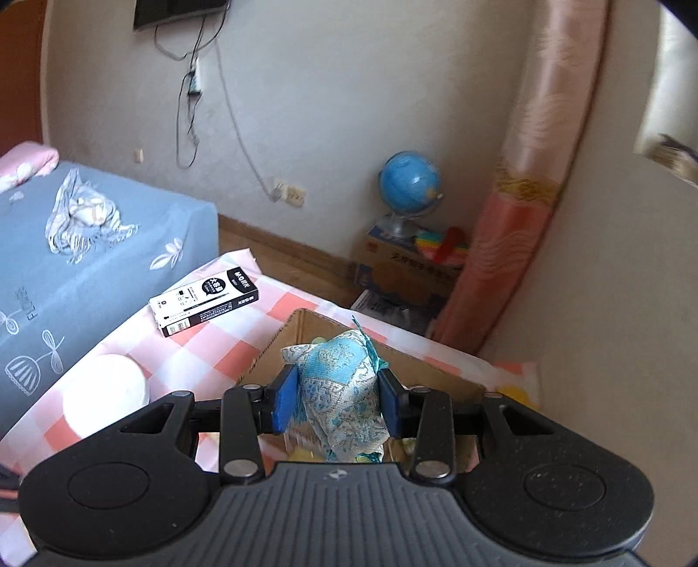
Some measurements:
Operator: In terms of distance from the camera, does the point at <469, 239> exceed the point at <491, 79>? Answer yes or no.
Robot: yes
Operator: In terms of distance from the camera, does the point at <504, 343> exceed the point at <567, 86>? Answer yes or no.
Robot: yes
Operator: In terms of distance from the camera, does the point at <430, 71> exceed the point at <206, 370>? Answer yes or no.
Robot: yes
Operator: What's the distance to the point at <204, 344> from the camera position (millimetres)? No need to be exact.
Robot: 397
